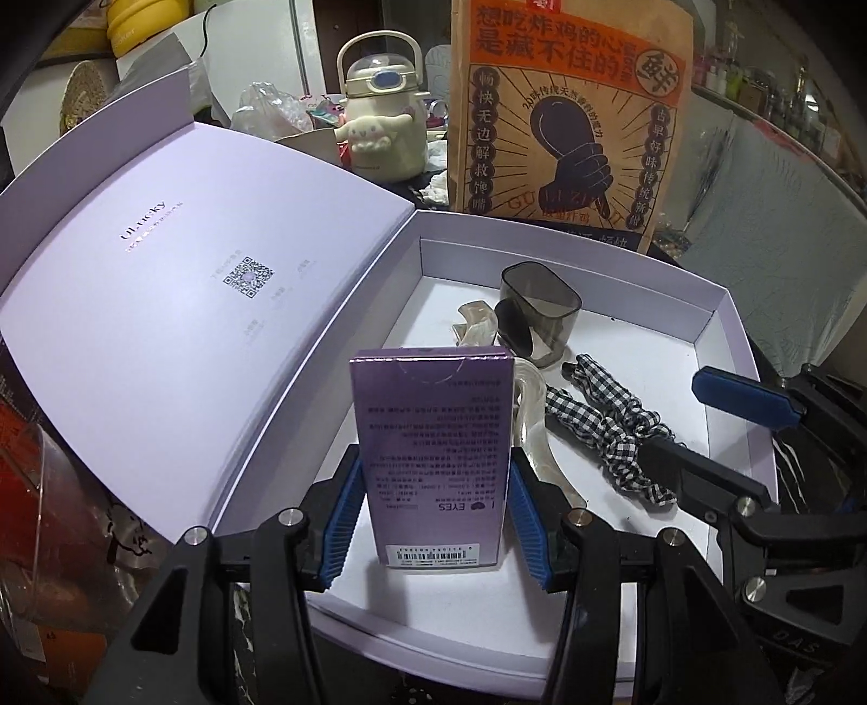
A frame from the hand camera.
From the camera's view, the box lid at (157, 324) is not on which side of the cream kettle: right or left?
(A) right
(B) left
(A)
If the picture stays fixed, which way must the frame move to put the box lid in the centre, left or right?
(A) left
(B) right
(A)
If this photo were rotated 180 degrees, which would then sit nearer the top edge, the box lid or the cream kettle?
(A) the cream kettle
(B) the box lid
(B)
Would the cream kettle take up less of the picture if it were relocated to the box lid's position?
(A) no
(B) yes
(A)
